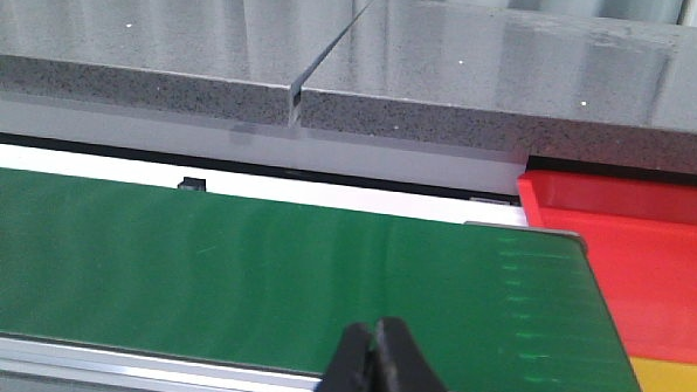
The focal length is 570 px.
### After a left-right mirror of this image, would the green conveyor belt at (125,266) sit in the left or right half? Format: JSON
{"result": "right"}

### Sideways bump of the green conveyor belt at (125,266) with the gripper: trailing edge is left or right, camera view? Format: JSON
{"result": "right"}

